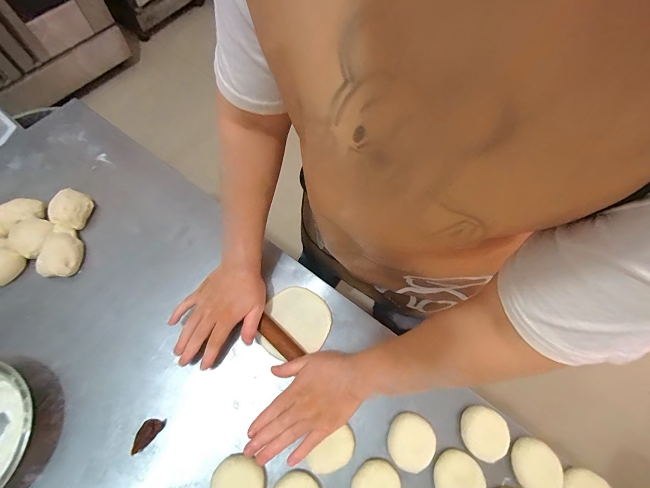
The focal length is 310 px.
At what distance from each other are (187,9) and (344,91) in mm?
2312

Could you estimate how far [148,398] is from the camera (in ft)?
1.499

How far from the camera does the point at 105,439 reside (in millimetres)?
433

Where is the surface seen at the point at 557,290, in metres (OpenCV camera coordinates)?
(0.160, 0.032, 0.212)

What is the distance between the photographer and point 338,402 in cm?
40.4

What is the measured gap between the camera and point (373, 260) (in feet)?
1.404

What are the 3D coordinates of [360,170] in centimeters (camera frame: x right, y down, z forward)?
(2.8, -5.9, 24.4)

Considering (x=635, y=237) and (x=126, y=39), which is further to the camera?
(x=126, y=39)

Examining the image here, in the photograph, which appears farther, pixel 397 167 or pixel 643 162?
pixel 397 167

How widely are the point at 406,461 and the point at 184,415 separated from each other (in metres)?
0.322

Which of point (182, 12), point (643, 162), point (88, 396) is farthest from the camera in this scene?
point (182, 12)

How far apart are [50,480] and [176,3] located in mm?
2309

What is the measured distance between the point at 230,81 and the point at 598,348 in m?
0.386

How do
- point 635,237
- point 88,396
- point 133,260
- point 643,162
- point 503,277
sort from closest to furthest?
point 643,162 < point 635,237 < point 503,277 < point 88,396 < point 133,260

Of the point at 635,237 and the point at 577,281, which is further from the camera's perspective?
the point at 577,281

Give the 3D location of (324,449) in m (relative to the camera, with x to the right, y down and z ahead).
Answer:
(-0.001, 0.287, 0.431)

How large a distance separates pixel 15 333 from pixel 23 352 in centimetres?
3.6

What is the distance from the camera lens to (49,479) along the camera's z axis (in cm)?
41.6

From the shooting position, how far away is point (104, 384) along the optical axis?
0.460 m

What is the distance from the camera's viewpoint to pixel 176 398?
1.505ft

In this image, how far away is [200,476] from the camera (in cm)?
42.3

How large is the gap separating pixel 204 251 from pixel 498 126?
49.0 centimetres

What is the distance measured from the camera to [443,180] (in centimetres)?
20.4
